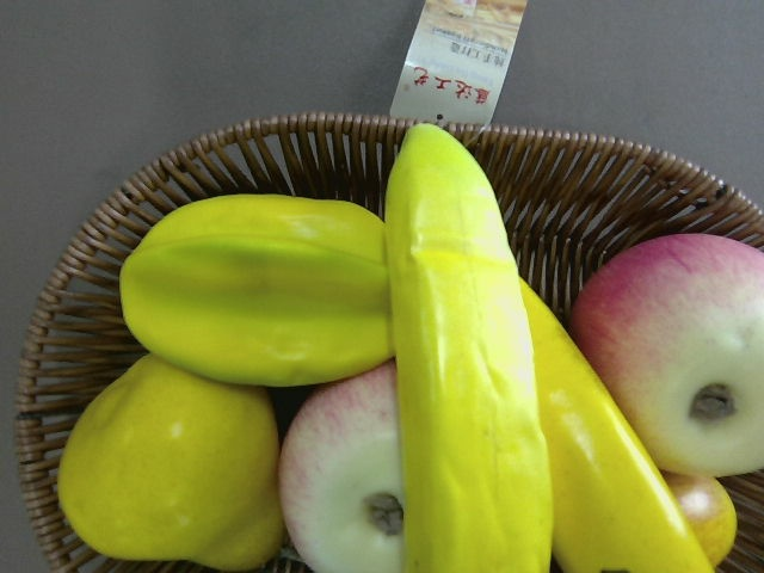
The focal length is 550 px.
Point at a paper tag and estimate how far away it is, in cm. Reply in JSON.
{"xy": [462, 44], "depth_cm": 23.3}
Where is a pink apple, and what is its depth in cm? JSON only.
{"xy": [666, 321], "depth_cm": 16.8}
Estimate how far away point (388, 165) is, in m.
0.21
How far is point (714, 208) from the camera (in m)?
0.20
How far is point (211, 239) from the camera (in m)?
0.17
